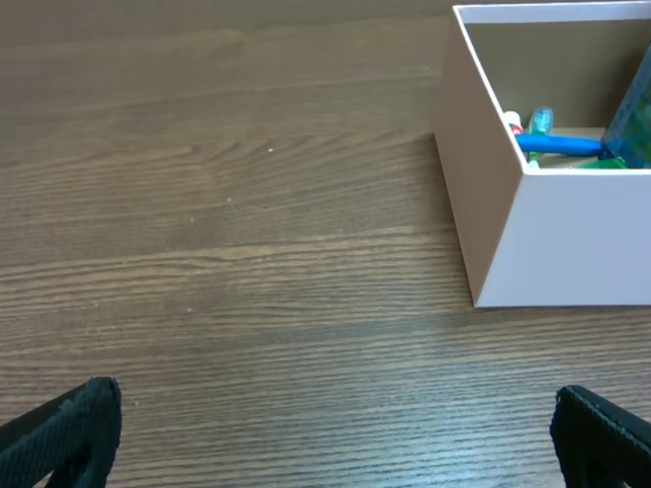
how far pixel [453, 134] from pixel [627, 300]
Answer in inches.
approx. 5.9 in
What's the depth of pixel [433, 334] in this frame, in inches?
approx. 9.7 in
How far does the camera sit from pixel [627, 300], in inches?
approx. 9.7 in
Can you tell how far pixel [152, 190] is from the camera, in inches?
approx. 13.5 in
How far apart, point to point, are pixel [459, 340] and pixel [152, 190], in inches?
approx. 9.8 in
Is it pixel [453, 134] or pixel [459, 340] that's farther from the camera?
pixel [453, 134]
Distance of pixel [643, 233] relative to pixel [433, 334], in inches?
approx. 4.5 in
Compare pixel [643, 233] with pixel [349, 132]: which one is closer to the camera?
pixel [643, 233]
